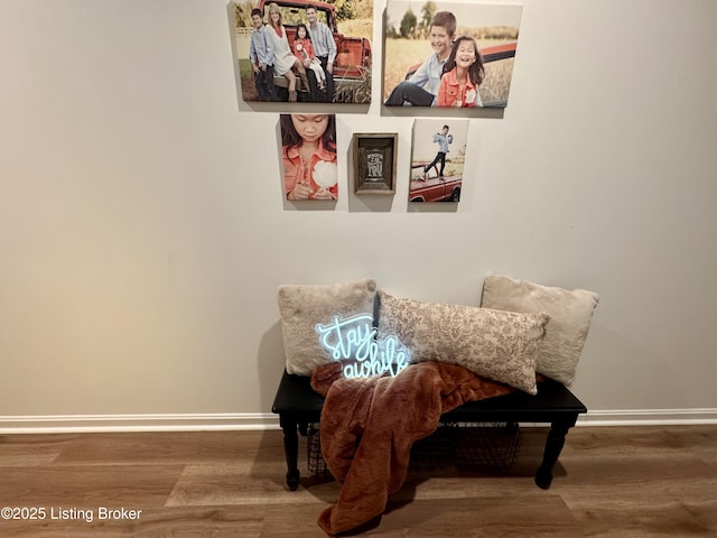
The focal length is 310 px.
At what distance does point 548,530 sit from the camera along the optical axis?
47.2 inches

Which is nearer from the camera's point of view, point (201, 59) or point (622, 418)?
point (201, 59)

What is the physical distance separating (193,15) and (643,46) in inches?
68.3

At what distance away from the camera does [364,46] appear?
1.18 meters

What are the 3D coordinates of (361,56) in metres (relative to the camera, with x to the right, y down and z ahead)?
(0.01, -0.81, 1.19)

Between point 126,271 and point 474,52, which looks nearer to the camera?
point 474,52

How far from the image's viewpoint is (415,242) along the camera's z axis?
144 cm

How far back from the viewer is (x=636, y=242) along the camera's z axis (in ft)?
4.75

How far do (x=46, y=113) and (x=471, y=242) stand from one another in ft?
6.00

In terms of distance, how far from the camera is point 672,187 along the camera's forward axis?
1.38 m

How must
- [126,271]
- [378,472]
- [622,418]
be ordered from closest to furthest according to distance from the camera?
[378,472] < [126,271] < [622,418]

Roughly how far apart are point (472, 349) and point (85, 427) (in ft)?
6.60

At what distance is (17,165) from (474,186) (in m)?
1.91

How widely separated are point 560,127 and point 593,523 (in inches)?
62.9

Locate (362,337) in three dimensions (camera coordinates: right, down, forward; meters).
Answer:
(0.02, 0.30, 1.35)

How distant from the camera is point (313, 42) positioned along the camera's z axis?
3.85 feet

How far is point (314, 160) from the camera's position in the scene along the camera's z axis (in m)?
1.29

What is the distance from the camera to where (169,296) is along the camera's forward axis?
147cm

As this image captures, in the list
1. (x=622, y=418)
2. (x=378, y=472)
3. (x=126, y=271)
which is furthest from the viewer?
(x=622, y=418)

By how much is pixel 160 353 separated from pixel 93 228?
2.15ft

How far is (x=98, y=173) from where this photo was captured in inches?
51.3

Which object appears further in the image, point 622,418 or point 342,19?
point 622,418

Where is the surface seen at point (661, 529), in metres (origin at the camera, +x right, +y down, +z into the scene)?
(1.17, 1.01, 1.21)
